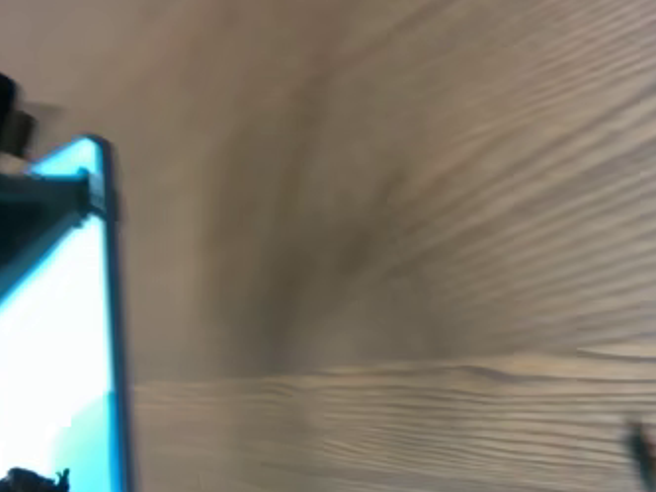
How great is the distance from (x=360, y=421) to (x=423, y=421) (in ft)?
0.20

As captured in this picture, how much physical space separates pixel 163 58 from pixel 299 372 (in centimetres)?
35.4

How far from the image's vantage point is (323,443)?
480mm

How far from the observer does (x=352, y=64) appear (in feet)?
1.43

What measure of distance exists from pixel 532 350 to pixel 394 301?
10.6cm

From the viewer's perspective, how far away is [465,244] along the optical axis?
366 millimetres

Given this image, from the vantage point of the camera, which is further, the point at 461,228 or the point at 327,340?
the point at 327,340

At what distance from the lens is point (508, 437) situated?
1.136ft

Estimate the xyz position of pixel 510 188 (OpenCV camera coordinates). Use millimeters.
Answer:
(99, -31, 340)

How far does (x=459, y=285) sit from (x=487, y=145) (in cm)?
8.2

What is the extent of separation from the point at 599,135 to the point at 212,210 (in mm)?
376

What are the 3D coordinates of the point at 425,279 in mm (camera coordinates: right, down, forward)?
(61, 21, 391)

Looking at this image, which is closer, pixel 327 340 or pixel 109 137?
pixel 327 340

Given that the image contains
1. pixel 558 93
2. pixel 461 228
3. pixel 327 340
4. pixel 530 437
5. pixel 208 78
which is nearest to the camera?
pixel 558 93

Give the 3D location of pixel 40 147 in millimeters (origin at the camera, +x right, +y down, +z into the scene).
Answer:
(-411, -141, 965)

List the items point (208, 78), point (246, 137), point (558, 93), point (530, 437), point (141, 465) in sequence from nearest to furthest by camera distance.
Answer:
point (558, 93) → point (530, 437) → point (246, 137) → point (208, 78) → point (141, 465)

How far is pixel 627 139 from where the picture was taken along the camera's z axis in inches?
11.35

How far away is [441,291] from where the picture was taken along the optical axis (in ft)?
1.25

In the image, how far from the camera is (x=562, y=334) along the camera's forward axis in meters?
0.32

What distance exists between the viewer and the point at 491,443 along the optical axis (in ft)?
1.17

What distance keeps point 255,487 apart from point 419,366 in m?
0.24

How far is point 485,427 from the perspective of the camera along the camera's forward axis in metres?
0.36

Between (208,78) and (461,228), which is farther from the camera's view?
(208,78)
